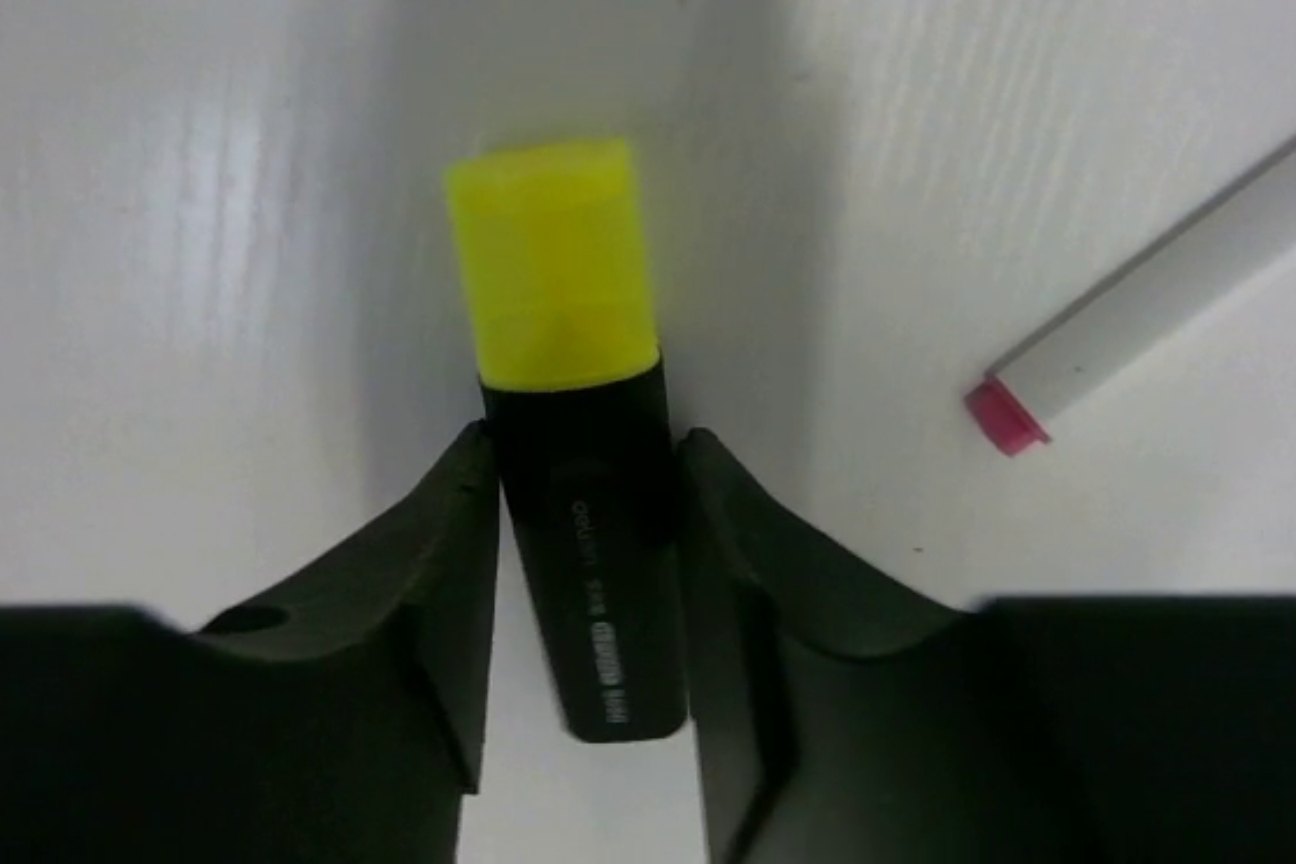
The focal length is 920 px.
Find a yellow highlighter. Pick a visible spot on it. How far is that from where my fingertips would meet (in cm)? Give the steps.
Where the fingertips would meet: at (587, 451), depth ≈ 14.9 cm
Yellow highlighter: at (549, 235), depth ≈ 11.9 cm
Ahead = object depth - fingertip depth = 11.9 - 14.9 = -3.0 cm
Right of the fingertips ≈ -0.4 cm
Down from the fingertips ≈ -3.2 cm
Total distance = √(ahead² + right² + down²) = √((-3.0)² + (-0.4)² + (-3.2)²) = 4.4 cm
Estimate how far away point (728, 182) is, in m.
0.131
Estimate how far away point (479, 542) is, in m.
0.102
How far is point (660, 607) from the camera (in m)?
0.139
